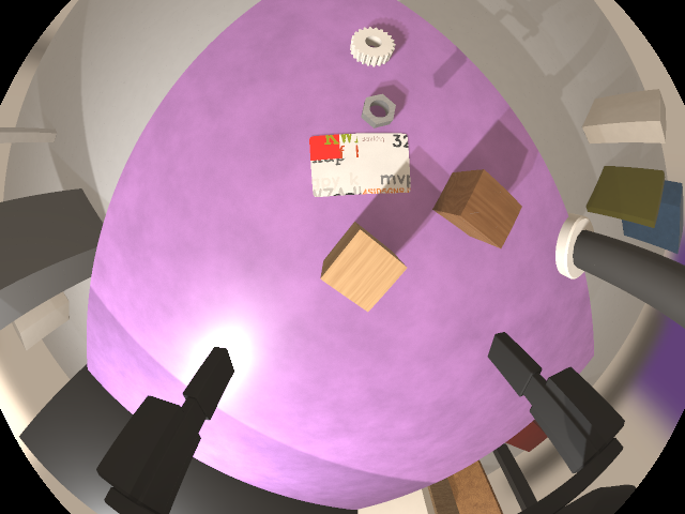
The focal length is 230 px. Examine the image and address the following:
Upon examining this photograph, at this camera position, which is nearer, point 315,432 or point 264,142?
point 264,142

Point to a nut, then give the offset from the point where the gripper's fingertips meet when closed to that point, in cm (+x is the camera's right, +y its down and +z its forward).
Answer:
(382,104), offset (2.5, -17.0, 8.7)

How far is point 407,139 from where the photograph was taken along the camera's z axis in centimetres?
18.2

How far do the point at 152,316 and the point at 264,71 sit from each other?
31.1 centimetres

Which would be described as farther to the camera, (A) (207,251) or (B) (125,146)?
(B) (125,146)

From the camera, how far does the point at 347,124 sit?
0.179m

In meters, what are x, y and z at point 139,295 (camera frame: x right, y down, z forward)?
(-0.260, 0.049, 0.216)

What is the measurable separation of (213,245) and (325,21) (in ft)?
0.828

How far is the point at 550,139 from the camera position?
0.817 metres

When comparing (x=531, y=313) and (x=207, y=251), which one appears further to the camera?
(x=531, y=313)

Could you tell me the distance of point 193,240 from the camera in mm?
201

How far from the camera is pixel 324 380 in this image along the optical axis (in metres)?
0.252

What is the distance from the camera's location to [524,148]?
18.3 cm

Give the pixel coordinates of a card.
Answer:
[360, 164]

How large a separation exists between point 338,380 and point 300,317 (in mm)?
99

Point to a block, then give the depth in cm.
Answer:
[361,268], 16.6 cm

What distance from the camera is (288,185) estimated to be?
192 mm

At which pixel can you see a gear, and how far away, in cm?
(374, 41), 14.7 cm

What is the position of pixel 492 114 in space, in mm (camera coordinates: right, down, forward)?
(156, -148, 174)

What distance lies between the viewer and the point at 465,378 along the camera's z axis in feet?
0.868

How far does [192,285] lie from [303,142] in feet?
0.606
